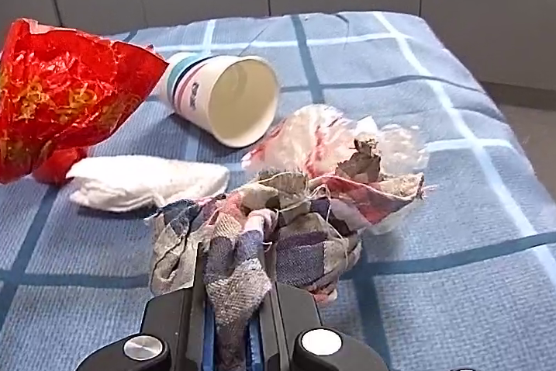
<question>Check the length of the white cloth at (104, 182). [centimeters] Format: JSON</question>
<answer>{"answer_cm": 10.6}</answer>
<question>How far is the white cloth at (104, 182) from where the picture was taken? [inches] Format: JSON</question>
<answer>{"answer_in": 12.3}</answer>
